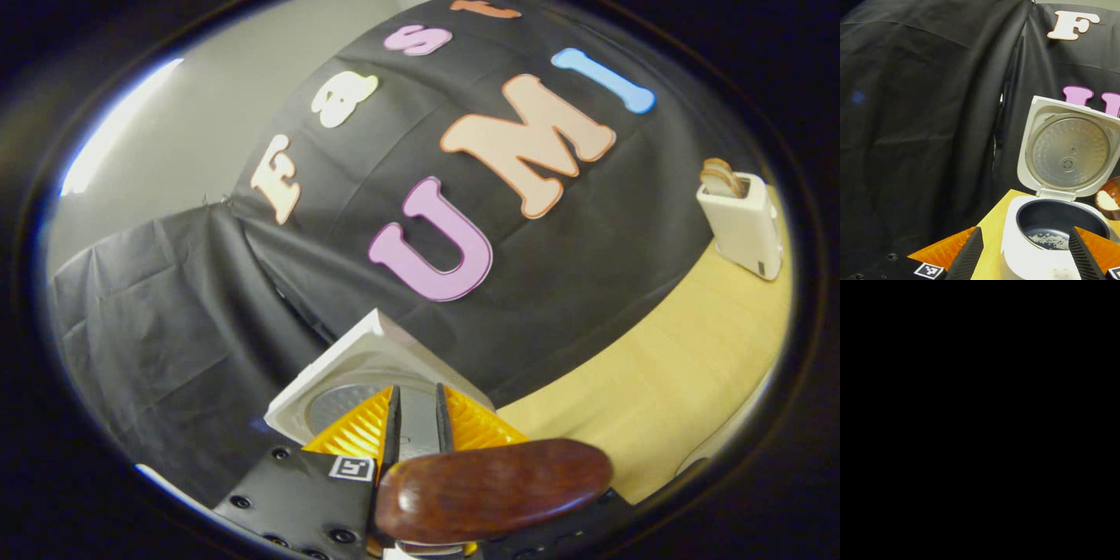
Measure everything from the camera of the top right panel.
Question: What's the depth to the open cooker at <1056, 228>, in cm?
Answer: 35.0 cm

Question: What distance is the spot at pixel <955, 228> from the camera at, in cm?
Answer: 73.7 cm

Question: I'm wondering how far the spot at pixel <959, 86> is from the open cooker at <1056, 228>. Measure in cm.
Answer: 59.5 cm

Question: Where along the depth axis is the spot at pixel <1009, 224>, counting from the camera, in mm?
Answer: 260 mm

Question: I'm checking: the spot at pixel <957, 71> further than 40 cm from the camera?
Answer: yep

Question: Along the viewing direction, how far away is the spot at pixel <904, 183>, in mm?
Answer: 485 mm

